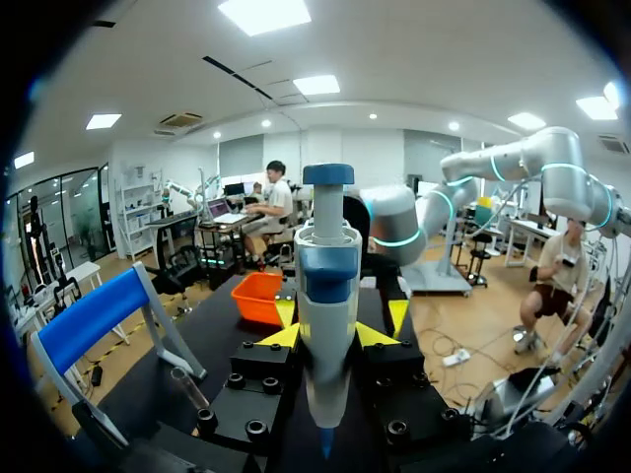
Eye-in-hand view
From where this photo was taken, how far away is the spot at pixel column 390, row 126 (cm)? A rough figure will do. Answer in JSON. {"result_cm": 439}
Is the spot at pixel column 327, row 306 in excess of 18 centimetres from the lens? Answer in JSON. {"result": false}
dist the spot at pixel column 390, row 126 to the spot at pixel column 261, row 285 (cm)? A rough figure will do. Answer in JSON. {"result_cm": 518}
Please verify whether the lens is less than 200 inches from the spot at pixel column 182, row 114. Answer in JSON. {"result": true}
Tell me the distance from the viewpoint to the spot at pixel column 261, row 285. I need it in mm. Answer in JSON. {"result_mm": 667}
